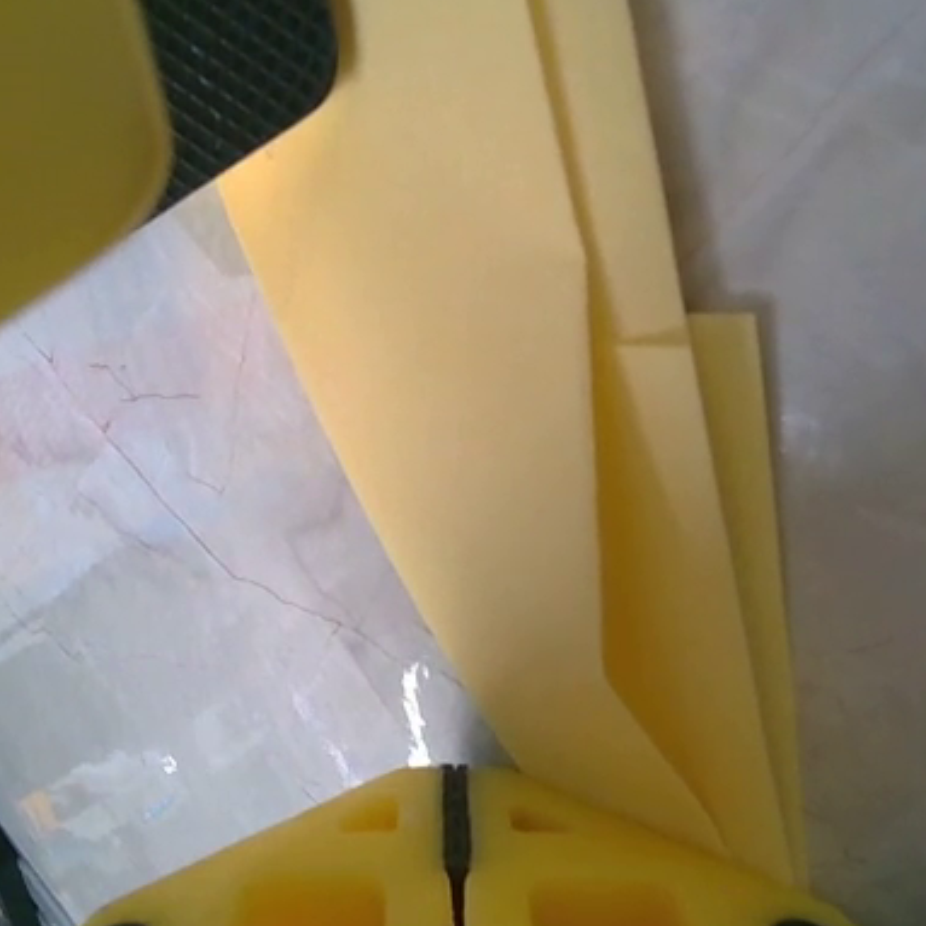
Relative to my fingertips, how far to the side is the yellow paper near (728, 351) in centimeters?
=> right: 1.5 cm
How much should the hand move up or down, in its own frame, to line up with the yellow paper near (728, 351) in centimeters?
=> up: 5.4 cm
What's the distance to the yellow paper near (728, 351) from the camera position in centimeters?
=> 5.5 cm
